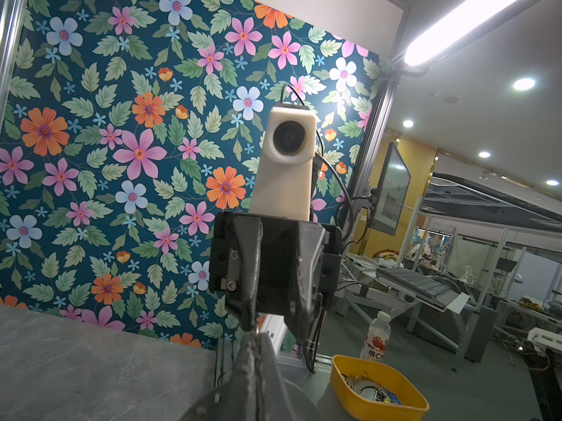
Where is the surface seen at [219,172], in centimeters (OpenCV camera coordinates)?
(-18.5, -10.4, 68.5)

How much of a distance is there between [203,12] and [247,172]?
1.374ft

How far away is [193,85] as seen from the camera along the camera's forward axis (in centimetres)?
64.3

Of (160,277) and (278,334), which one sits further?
(160,277)

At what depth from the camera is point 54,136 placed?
1.911 feet

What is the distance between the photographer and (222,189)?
693 mm

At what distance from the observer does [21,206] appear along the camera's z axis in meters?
0.579

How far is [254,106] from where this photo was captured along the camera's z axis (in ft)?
2.241

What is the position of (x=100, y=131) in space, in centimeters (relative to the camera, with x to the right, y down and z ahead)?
(-49.9, -20.4, 60.6)

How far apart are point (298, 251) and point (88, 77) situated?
77.3cm

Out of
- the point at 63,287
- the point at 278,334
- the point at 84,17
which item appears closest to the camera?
the point at 278,334

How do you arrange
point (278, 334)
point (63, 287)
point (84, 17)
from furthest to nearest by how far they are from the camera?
point (63, 287) → point (84, 17) → point (278, 334)

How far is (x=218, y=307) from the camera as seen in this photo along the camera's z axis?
725mm

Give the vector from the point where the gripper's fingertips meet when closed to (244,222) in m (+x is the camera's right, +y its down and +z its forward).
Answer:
(-0.018, -0.043, 0.081)

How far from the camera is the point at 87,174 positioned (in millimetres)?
609

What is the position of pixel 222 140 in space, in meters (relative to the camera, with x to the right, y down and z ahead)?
(-0.174, -0.190, 0.676)

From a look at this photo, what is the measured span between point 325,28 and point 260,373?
37.77 inches

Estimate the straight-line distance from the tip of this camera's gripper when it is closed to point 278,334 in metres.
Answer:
0.386

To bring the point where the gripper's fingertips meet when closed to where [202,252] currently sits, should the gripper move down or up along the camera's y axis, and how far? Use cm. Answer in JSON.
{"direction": "down", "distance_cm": 6.8}

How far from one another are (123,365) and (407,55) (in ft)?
3.257

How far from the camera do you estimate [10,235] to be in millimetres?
578

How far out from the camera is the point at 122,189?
0.633 m

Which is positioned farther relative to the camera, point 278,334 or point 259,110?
point 259,110

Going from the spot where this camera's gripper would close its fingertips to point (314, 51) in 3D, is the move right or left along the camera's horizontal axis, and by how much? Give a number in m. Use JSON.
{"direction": "right", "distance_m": 0.105}

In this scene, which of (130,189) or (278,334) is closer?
(278,334)

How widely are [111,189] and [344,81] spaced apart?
743 mm

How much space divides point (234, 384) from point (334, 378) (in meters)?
0.732
